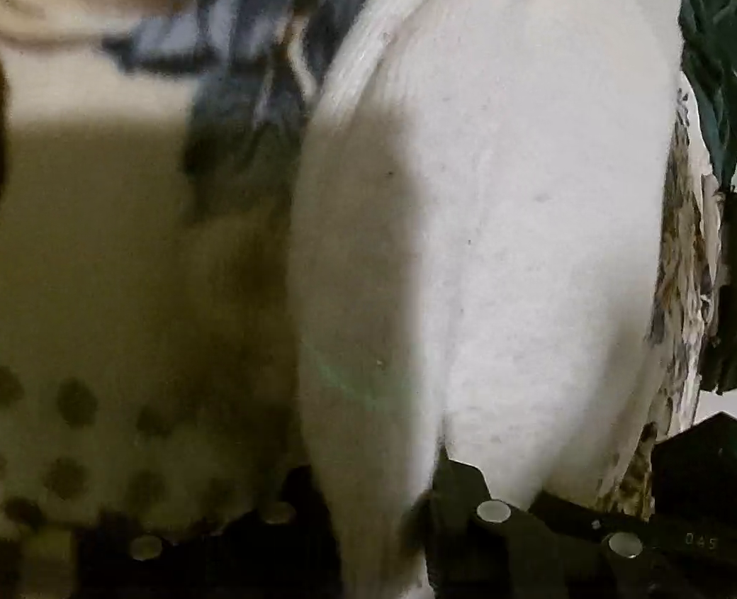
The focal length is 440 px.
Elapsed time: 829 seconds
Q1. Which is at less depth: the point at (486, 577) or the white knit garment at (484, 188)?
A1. The point at (486, 577)

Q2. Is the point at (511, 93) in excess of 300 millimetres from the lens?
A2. No

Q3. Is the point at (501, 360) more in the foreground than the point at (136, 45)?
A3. No

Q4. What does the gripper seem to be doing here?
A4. It seems to be handling or picking up a piece of clothing.

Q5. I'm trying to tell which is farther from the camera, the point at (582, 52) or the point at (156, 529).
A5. The point at (582, 52)

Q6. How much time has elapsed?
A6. 829 seconds

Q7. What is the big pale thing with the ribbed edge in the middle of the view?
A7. It looks like a white knit garment, hanging in folds.

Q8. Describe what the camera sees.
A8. A pale knit fabric hangs in folds in the middle, with black gripper parts with round metal fasteners along the bottom. On the left is a cream-coloured material with dark spots and a blurry blue-grey patch above. Some patterned fabric and a dark green material show along the right edge.

